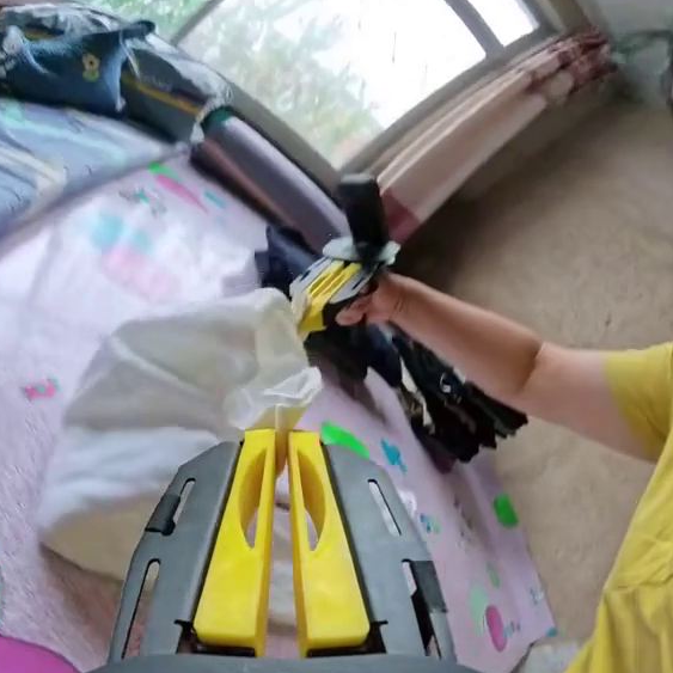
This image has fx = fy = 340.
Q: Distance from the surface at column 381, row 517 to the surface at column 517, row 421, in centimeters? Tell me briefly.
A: Around 84 cm, point to point.
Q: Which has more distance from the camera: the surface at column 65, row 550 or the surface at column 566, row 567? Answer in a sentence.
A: I'd go with the surface at column 566, row 567.
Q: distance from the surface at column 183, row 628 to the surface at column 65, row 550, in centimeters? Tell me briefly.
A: Roughly 15 cm in a straight line.
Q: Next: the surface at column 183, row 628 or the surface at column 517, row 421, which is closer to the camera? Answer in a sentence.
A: Pretty sure it's the surface at column 183, row 628.
